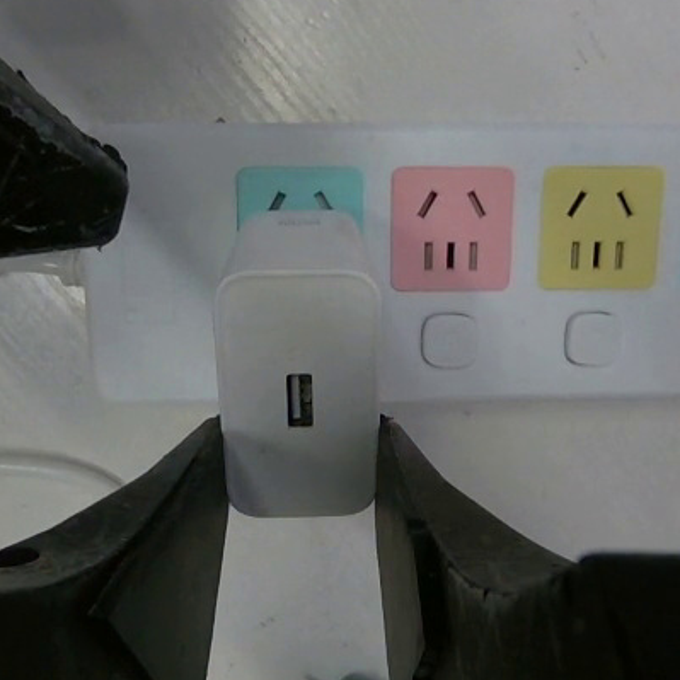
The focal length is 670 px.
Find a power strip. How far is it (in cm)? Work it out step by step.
Location: (670, 271)
Edge pixels: (470, 399), (471, 130)
Span in pixels = √((471 - 470)² + (399 - 130)²) = 269 px
Actual span ≈ 7.5 cm
Depth = focal length × actual span / span in pixels = 670 × 7.5 / 269 = 18.7 cm
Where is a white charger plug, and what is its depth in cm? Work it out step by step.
Location: (299, 295)
Edge pixels: (217, 363), (375, 363)
Span in pixels = 375 - 217 = 158 px
Actual span ≈ 3.1 cm
Depth = focal length × actual span / span in pixels = 670 × 3.1 / 158 = 13.1 cm
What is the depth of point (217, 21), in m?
0.20
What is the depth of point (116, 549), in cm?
7.9
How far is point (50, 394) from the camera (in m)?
0.22
